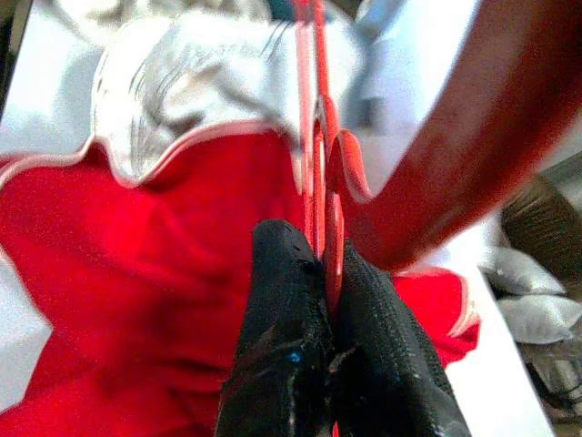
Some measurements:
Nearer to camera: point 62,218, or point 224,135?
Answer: Point 62,218.
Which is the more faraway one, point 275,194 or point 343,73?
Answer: Point 343,73.
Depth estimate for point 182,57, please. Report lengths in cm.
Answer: 23.8 centimeters.
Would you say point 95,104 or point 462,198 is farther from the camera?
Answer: Point 95,104.
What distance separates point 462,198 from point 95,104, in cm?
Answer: 23.9 centimeters.
